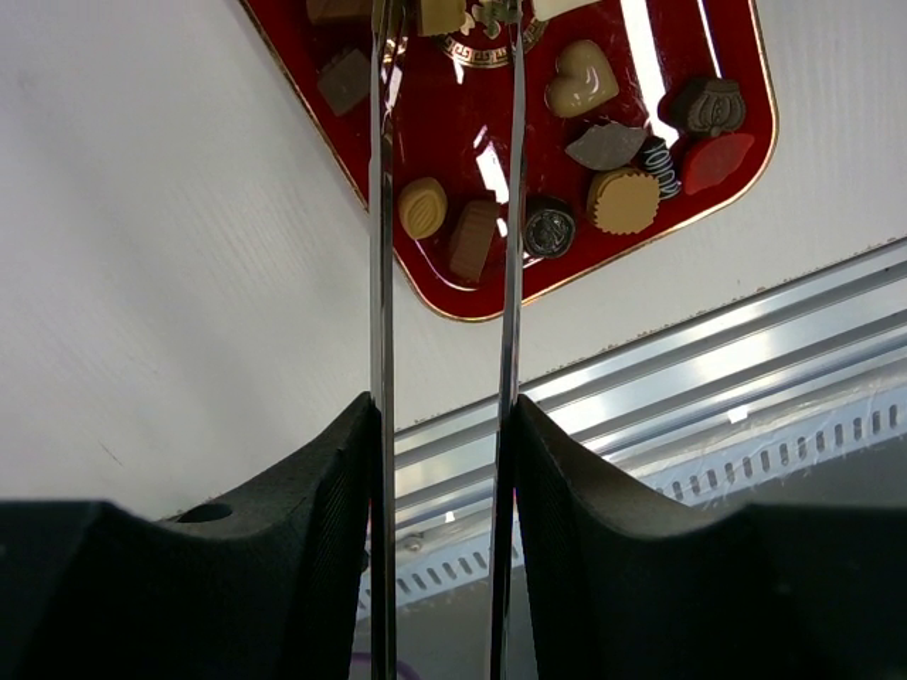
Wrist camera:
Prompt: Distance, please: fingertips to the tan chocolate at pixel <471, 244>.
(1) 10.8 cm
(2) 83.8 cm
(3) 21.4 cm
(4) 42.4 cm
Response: 1

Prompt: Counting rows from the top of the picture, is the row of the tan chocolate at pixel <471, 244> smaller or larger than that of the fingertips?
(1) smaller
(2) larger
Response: 1

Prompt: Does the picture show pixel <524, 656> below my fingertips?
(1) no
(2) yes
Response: 2

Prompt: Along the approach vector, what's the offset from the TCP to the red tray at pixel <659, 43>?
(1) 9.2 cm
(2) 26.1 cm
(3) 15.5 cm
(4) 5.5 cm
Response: 3

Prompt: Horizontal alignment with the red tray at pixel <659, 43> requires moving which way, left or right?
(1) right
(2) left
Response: 1

